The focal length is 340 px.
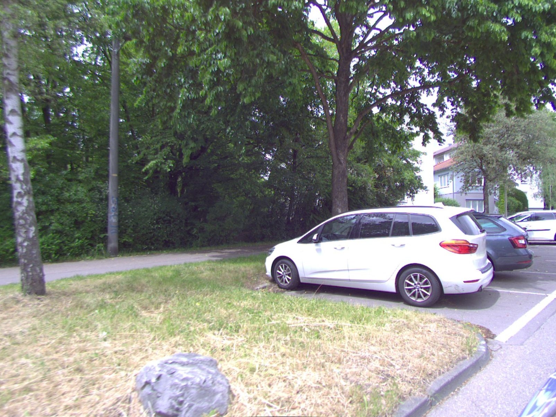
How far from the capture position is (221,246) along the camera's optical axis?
14518 mm

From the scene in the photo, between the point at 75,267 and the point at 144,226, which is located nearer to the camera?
the point at 75,267

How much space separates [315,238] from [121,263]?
5.96 metres

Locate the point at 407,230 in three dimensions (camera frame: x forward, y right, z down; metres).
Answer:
(5.71, 2.16, 0.36)

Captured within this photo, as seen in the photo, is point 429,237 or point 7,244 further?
point 7,244

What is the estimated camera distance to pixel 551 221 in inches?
566

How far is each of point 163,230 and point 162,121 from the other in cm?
531

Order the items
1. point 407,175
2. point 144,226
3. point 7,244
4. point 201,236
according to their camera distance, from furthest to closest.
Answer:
1. point 407,175
2. point 201,236
3. point 144,226
4. point 7,244

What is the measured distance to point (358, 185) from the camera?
62.0ft

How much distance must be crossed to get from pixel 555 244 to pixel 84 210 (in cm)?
1778

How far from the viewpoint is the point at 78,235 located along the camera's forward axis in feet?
37.4

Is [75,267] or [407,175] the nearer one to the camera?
[75,267]

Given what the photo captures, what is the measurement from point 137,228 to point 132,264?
3.55 metres

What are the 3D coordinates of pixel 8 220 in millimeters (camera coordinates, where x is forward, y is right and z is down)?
(10741, -8260, 358)

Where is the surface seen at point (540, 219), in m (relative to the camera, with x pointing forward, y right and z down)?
(14.60, 11.26, 0.46)

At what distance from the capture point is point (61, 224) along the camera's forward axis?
11088 mm

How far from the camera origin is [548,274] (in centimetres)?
764

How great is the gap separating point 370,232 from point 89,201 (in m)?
9.65

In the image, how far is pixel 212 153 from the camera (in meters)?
19.2

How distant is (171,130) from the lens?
1323cm

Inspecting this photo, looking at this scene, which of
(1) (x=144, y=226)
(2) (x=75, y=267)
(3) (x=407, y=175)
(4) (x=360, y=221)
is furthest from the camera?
(3) (x=407, y=175)

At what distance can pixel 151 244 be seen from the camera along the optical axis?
1329cm

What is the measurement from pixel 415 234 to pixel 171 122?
614cm
